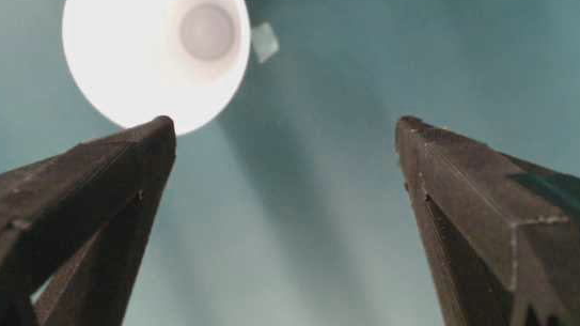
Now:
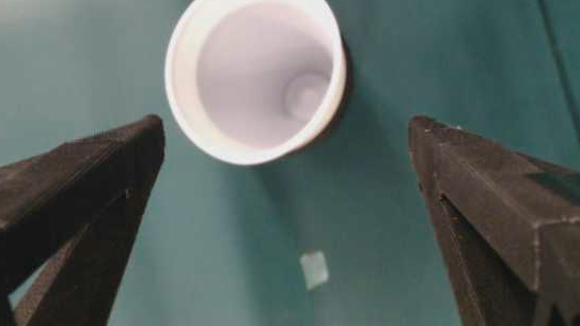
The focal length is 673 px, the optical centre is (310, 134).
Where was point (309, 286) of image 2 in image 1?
[263, 62]
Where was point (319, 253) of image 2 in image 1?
[267, 25]
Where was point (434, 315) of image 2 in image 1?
[400, 67]
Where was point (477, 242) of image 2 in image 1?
on the gripper
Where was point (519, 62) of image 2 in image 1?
out of view
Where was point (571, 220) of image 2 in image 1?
on the gripper
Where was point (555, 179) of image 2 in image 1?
on the gripper
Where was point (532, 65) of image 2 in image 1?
out of view
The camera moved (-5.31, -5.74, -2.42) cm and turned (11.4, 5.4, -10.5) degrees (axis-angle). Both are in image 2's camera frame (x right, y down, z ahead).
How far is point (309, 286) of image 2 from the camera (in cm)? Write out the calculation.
Match in image 1: (263, 62)
Lens distortion: small
Without the rotation = (263, 62) rotated by (-11.4, -5.4, 10.5) degrees = (201, 182)
Disparity in x = 201 - 309 = -108 px
Pixels from centre = 201 - 310 = -109 px
Depth = (focal length * move right - pixels from centre * move ahead) / disparity = (673 * (-5.31) - (-109) * (-2.42)) / (-108) = (-3573.63 - 263.78) / (-108) = -3837.41 / (-108) = 35.5 cm
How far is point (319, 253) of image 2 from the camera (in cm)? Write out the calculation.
Match in image 1: (267, 25)
Lens distortion: small
Without the rotation = (267, 25) rotated by (-11.4, -5.4, 10.5) degrees = (212, 147)
Disparity in x = 212 - 319 = -107 px
Pixels from centre = 212 - 310 = -98 px
Depth = (focal length * move right - pixels from centre * move ahead) / disparity = (673 * (-5.31) - (-98) * (-2.42)) / (-107) = (-3573.63 - 237.16) / (-107) = -3810.79 / (-107) = 35.6 cm
